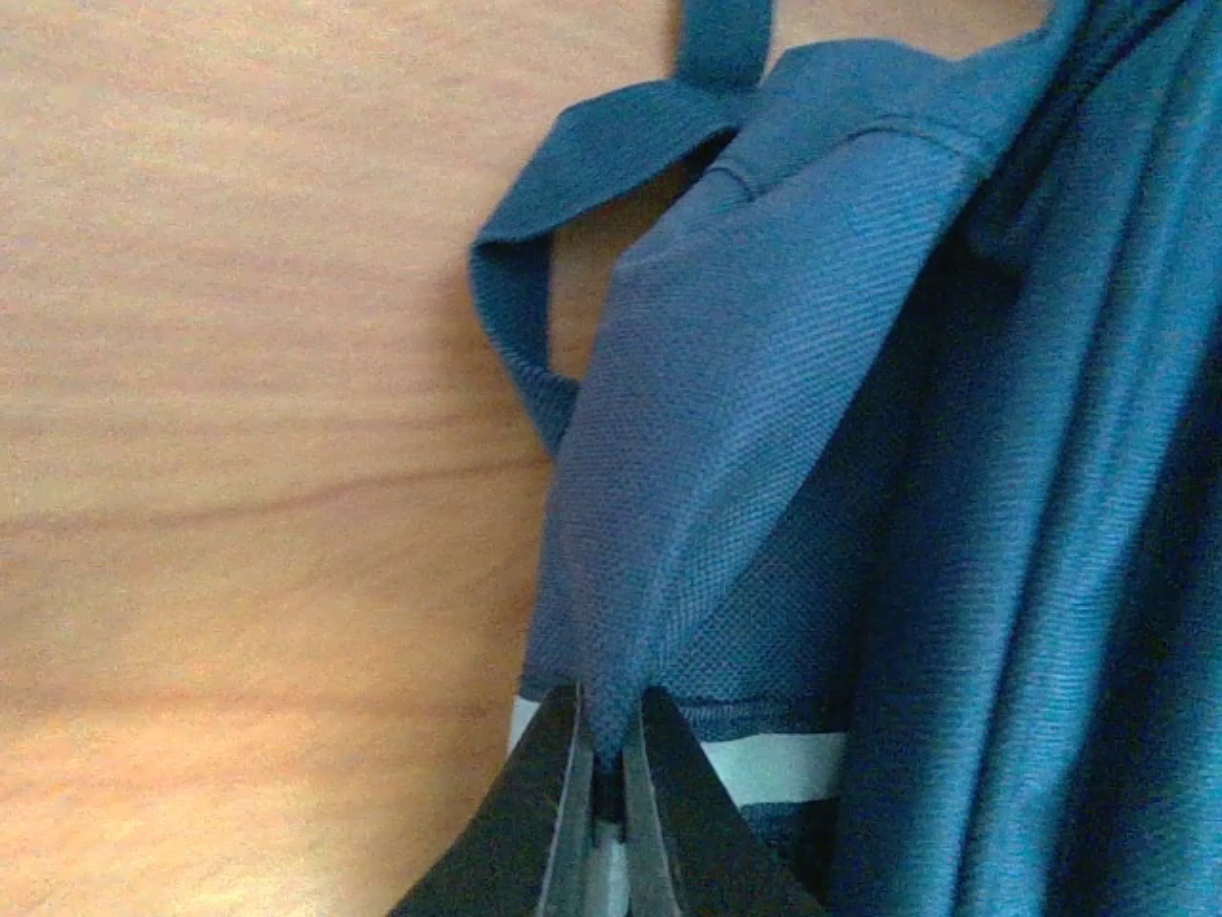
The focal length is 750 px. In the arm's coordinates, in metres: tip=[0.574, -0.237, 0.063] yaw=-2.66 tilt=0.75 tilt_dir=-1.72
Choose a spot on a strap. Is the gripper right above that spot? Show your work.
Strap: at (613, 142)
Spot straight below the gripper: (493, 688)
Error right in the image ≈ 0.017 m
Error up in the image ≈ 0.103 m
Image right, in the arm's axes = (cos(yaw), sin(yaw)) = (cos(-2.66), sin(-2.66)) = (-0.886, -0.463)
Image up, in the arm's axes = (-sin(yaw), cos(yaw)) = (0.463, -0.886)
Move = error right × image right + error up × image up = 0.017 × (-0.886, -0.463) + 0.103 × (0.463, -0.886) = (0.033, -0.099) m
Target = tip + move = (0.574, -0.237) + (0.033, -0.099) = (0.607, -0.336) m
Distance to move = √(0.033² + (-0.099)²) = 0.104 m
Lined up (within 0.02 m)? 0.104 ≥ 0.02, so no
